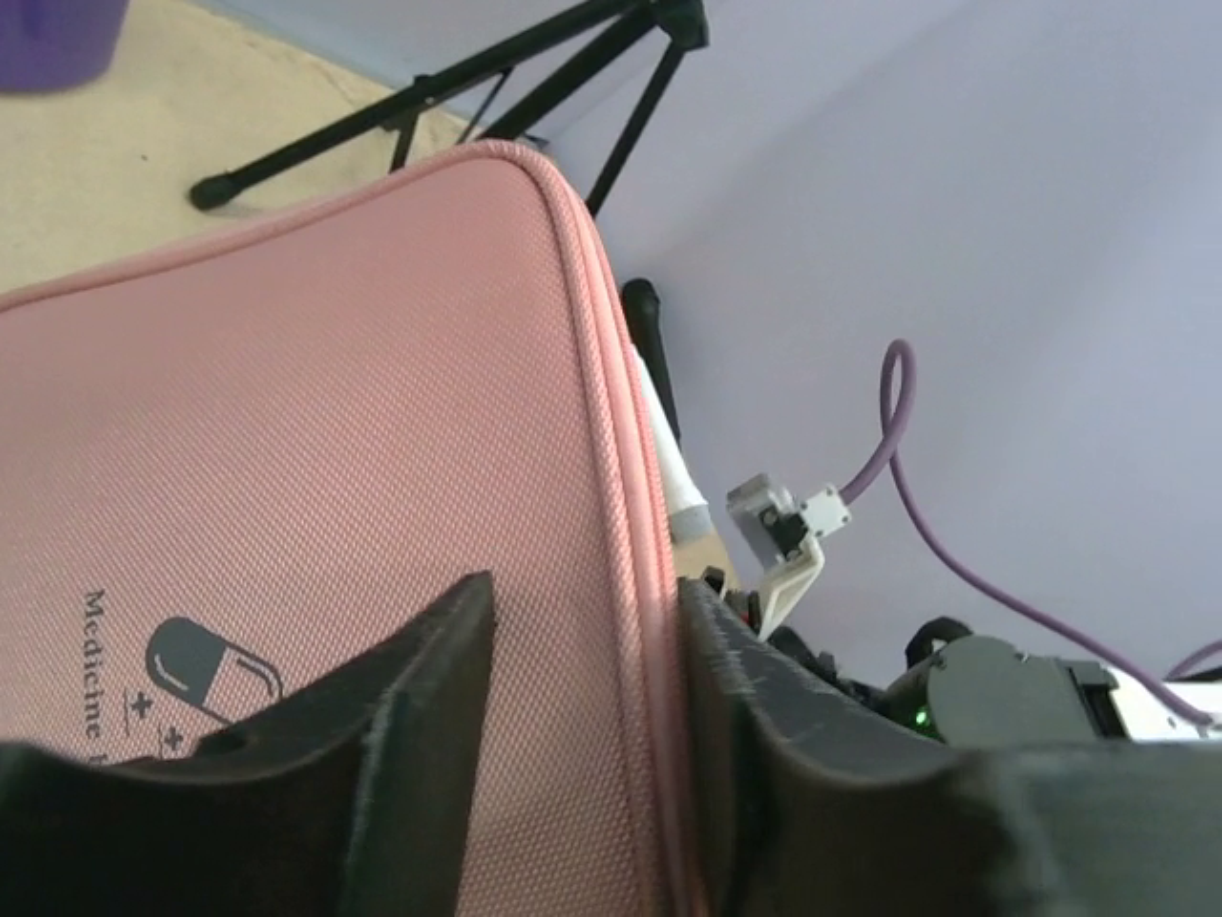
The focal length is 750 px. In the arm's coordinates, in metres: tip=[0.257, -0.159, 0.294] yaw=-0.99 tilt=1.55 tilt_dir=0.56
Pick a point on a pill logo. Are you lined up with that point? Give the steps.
Pill logo: pixel (193, 663)
Where the gripper would land, going straight down: (582, 587)
Gap right in the image ≈ -0.043 m
Gap up in the image ≈ -0.013 m
Image right, in the arm's axes = (cos(yaw), sin(yaw)) = (cos(-0.99), sin(-0.99)) = (0.549, -0.836)
Image up, in the arm's axes = (-sin(yaw), cos(yaw)) = (0.836, 0.549)
Move = gap right · image right + gap up · image up = -0.043 · (0.549, -0.836) + (-0.013) · (0.836, 0.549) = (-0.034, 0.029) m
Target = tip + move = (0.257, -0.159) + (-0.034, 0.029) = (0.223, -0.130) m
Length of the move = √((-0.034)² + 0.029²) = 0.045 m
Lined up (within 0.02 m)? 0.045 ≥ 0.02, so no
